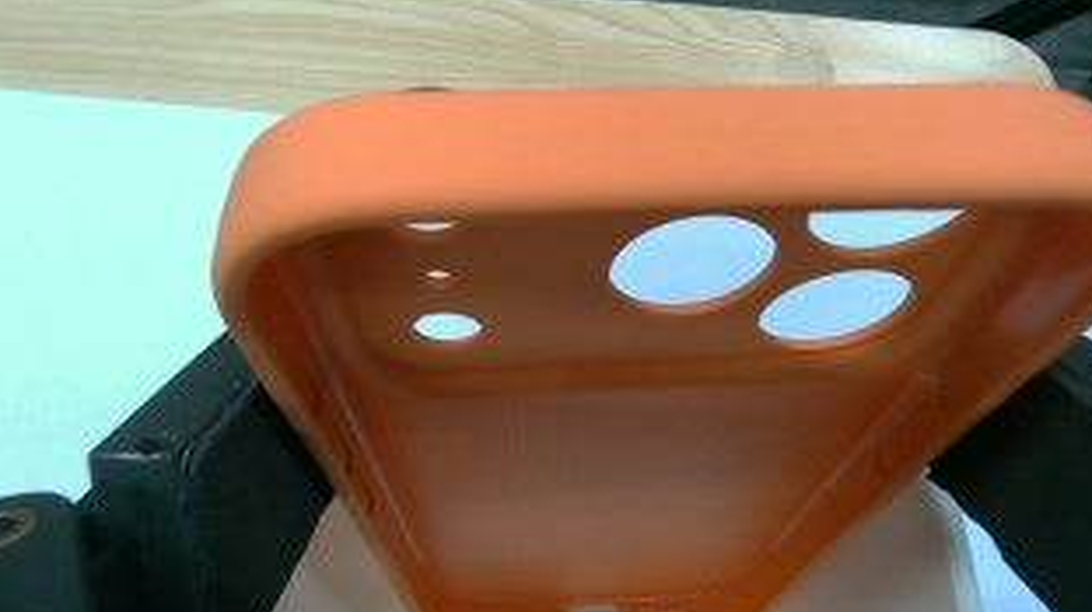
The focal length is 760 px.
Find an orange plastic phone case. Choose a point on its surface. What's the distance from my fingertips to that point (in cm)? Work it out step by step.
Where the fingertips would meet: at (628, 344), depth: about 11.2 cm
Orange plastic phone case: at (484, 347), depth: about 7.5 cm
Forward = object depth - fingertip depth = 7.5 - 11.2 = -3.7 cm
Right of the fingertips: about -1.7 cm
Down from the fingertips: about -0.2 cm
Total distance = sqrt(forward^2 + right^2 + down^2) = sqrt((-3.7)^2 + (-1.7)^2 + (-0.2)^2) = 4.1 cm
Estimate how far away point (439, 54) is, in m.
0.300
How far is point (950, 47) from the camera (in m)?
0.313
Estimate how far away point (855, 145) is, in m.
0.052
